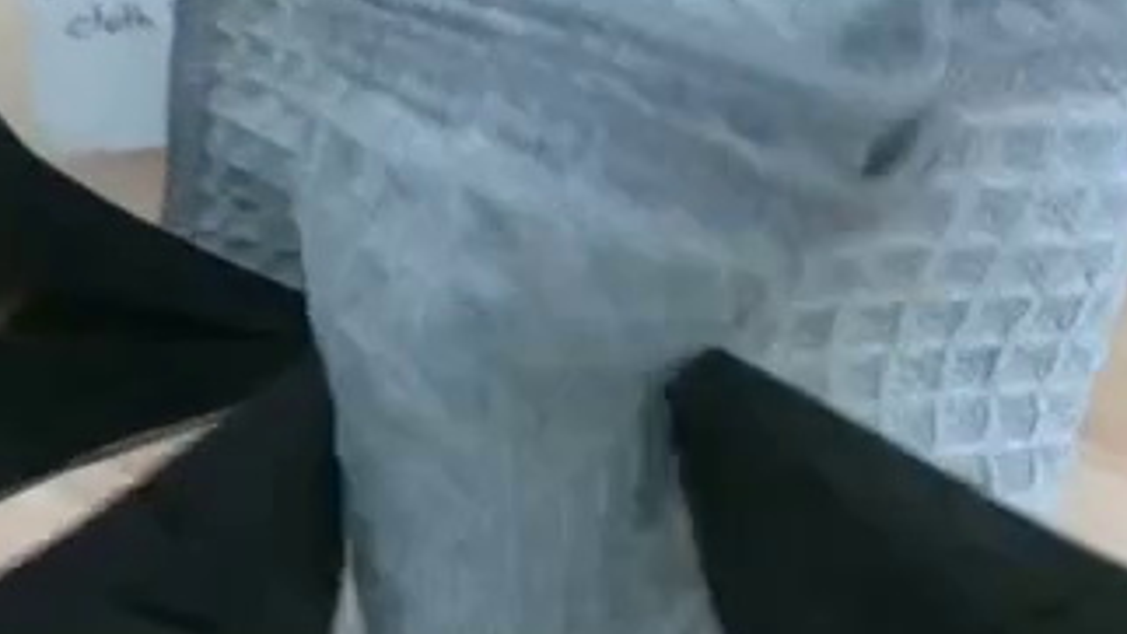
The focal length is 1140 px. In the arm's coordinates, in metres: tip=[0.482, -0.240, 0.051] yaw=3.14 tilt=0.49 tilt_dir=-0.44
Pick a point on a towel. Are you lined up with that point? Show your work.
Towel: at (547, 264)
Spot straight below the gripper: (550, 388)
Error right in the picture ≈ 0.002 m
Error up in the picture ≈ 0.014 m
Picture right, in the arm's axes = (cos(yaw), sin(yaw)) = (cos(3.14), sin(3.14)) = (-1.000, 0.002)
Picture up, in the arm's axes = (-sin(yaw), cos(yaw)) = (-0.002, -1.000)
Move = error right · picture right + error up · picture up = 0.002 · (-1.000, 0.002) + 0.014 · (-0.002, -1.000) = (-0.002, -0.014) m
Goal = tip + move = (0.482, -0.240) + (-0.002, -0.014) = (0.480, -0.254) m
Length of the move = √((-0.002)² + (-0.014)²) = 0.014 m
Lined up (within 0.02 m)? 0.014 < 0.02, so yes
